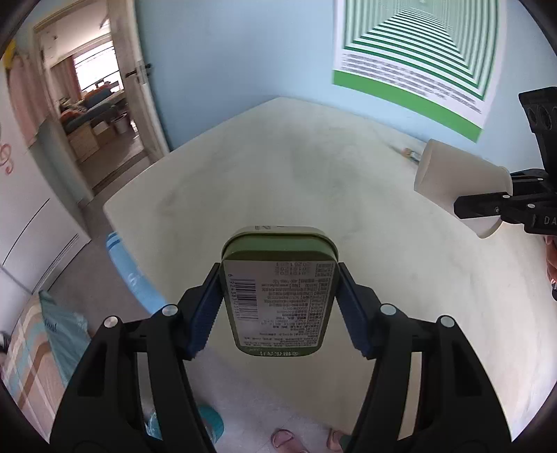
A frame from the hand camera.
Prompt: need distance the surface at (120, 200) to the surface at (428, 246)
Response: 58.0 centimetres.

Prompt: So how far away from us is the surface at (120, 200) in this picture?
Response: 36.1 centimetres.

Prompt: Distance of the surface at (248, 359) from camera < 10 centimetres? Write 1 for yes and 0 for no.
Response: 0

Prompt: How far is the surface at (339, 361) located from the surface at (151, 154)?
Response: 221.4 centimetres.

